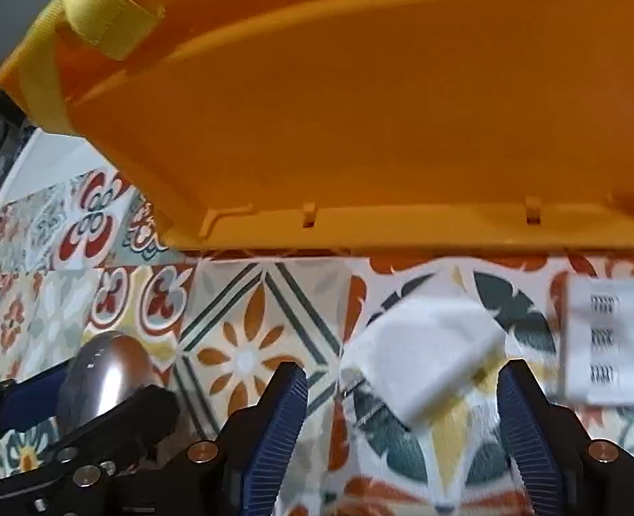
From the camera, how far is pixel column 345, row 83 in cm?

It's 11 centimeters away.

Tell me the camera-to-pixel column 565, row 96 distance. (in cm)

Close to 9 centimeters.

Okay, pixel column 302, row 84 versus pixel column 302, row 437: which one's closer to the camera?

It looks like pixel column 302, row 84 is nearer.

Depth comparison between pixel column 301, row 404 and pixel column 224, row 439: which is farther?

Pixel column 301, row 404 sits farther back.

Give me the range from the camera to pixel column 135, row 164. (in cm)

Close to 16 centimeters.

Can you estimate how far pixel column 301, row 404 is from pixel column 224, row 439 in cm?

roughly 3 centimeters

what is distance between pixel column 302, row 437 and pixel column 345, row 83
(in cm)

About 13 centimeters, straight-line.

